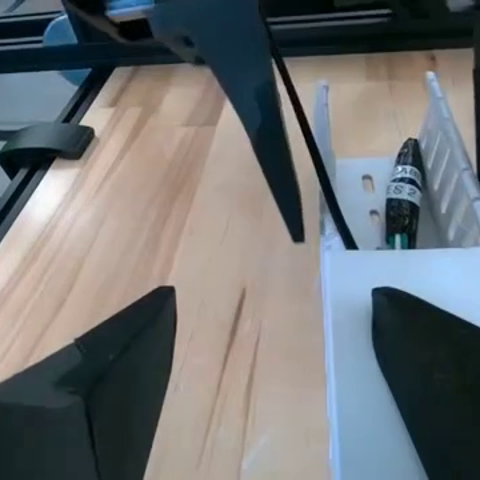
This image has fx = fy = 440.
lateral correction for the flat white lid seen at column 424, row 278:
right
